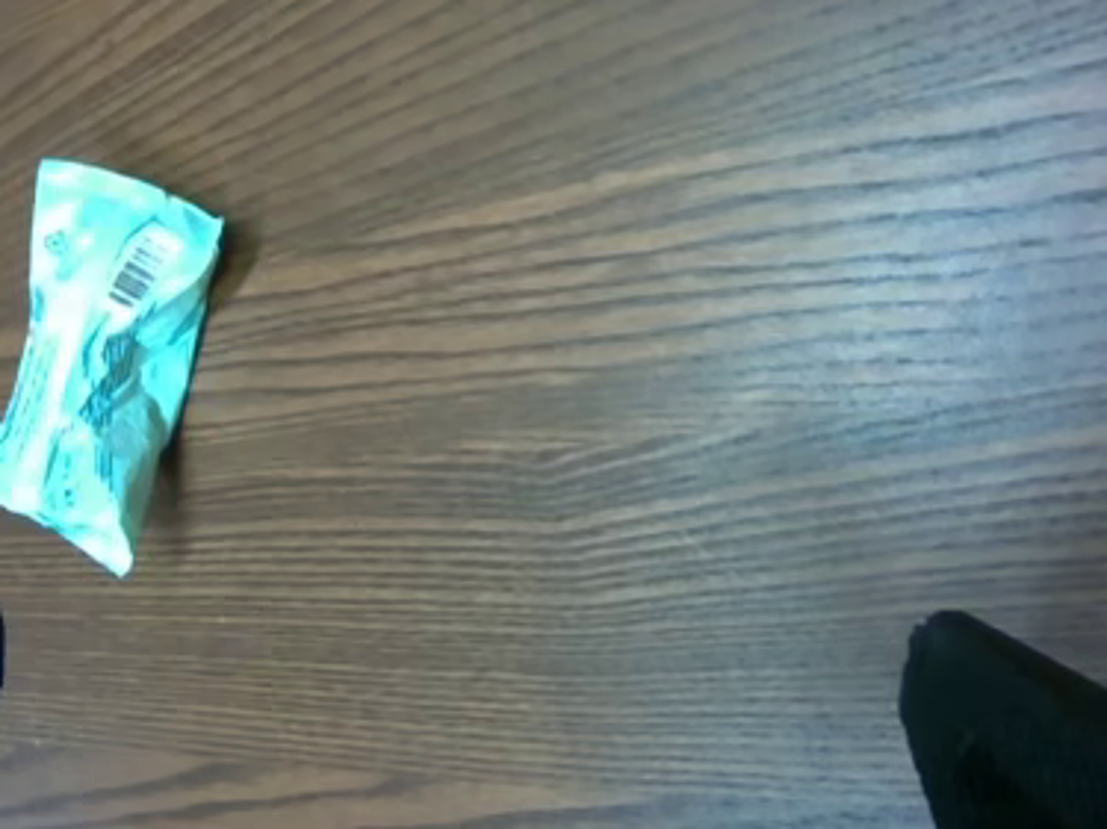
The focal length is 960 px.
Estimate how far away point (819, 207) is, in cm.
23.6
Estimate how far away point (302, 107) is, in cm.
32.1
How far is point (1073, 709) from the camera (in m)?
0.071
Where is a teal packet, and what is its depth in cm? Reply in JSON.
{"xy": [122, 246], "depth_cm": 31.7}
